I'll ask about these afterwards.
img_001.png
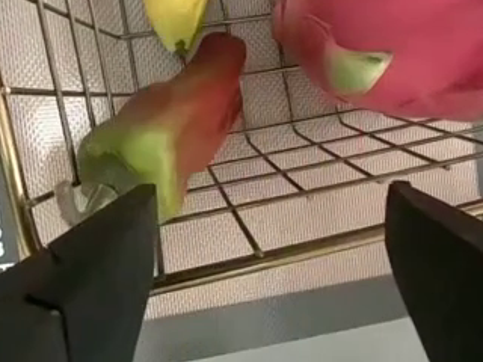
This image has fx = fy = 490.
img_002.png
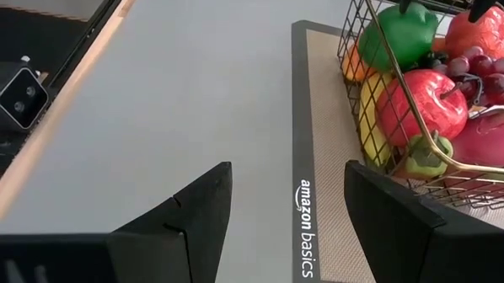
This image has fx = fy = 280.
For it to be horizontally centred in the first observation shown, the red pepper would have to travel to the right.
